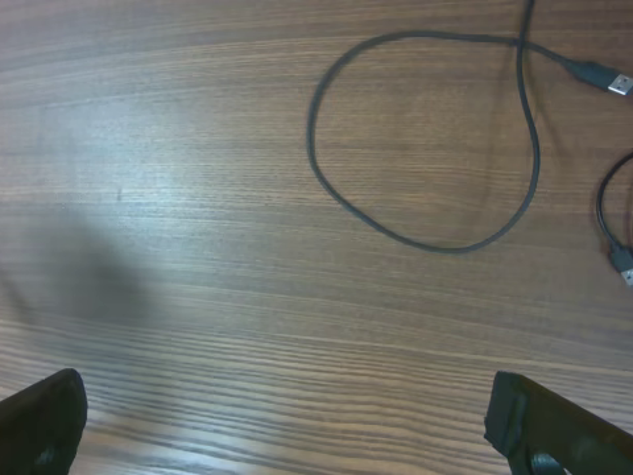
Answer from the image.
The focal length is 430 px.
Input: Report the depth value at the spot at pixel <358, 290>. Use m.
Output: 0.382m
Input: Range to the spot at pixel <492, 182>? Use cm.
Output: 36.0cm
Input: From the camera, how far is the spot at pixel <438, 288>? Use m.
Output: 0.369m
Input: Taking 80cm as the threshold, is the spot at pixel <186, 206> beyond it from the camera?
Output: no
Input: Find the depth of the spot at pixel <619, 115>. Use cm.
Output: 34.2cm
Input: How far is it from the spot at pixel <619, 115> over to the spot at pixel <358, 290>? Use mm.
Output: 247mm
